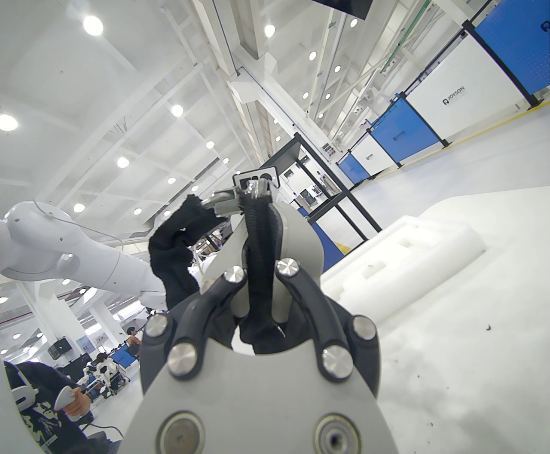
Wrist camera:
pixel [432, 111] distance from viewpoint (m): 2.70
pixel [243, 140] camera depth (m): 6.64
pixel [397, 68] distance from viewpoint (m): 4.91
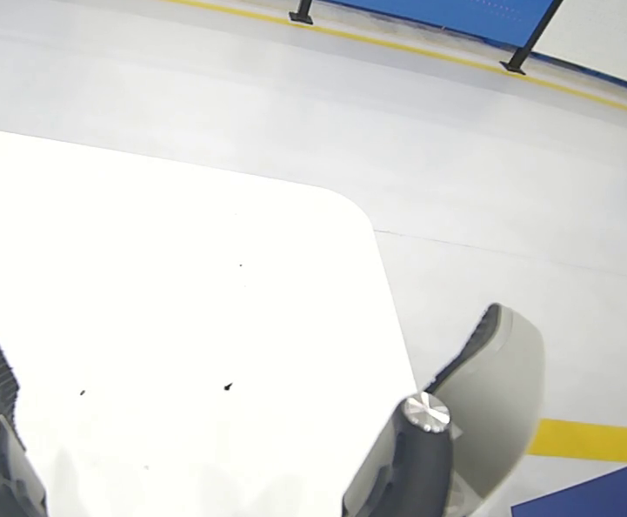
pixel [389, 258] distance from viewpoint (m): 1.42
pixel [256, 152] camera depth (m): 1.56
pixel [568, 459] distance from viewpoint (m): 1.14
